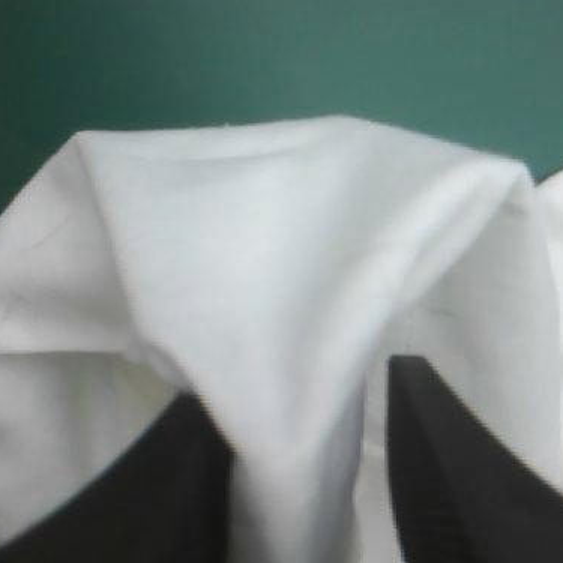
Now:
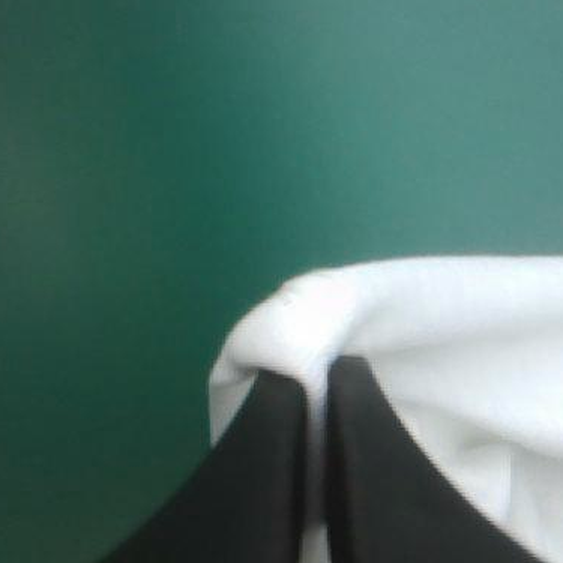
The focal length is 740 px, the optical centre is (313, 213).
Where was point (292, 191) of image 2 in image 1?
[59, 6]
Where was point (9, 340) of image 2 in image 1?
out of view
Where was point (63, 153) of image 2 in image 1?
out of view
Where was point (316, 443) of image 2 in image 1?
on the gripper
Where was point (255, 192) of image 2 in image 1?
[12, 10]
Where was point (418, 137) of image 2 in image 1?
out of view
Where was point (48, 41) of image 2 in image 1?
out of view
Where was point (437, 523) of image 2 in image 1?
on the gripper
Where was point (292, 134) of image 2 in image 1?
out of view
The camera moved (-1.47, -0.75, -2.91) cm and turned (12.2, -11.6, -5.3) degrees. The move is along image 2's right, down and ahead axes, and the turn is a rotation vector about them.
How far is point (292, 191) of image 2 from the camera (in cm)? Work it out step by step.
Same point in image 1: (59, 6)
Lens distortion: small
Without the rotation = (59, 6) rotated by (-12.2, 11.6, 5.3) degrees = (235, 160)
Shift in x = 235 - 292 = -57 px
Pixels from centre = 235 - 313 = -78 px
Depth = (focal length × move right - pixels from centre × move ahead) / shift = (740 × (-1.47) - (-78) × (-2.91)) / (-57) = (-1087.8 - 226.98) / (-57) = -1314.78 / (-57) = 23.1 cm
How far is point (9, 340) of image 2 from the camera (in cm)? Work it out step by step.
Same point in image 1: out of view, so can't triangulate
Depth ≈ 24.2 cm
